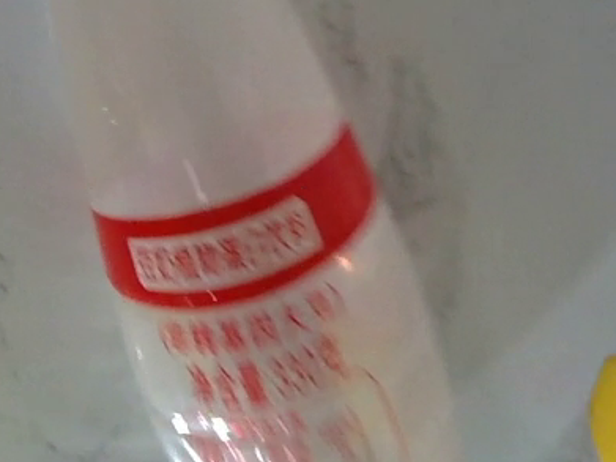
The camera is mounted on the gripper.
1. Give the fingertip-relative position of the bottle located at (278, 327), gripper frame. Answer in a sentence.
Expressed in the hand's own frame, the displacement to the bottle is 0.0 centimeters left, 1.5 centimeters up and 0.4 centimeters back.
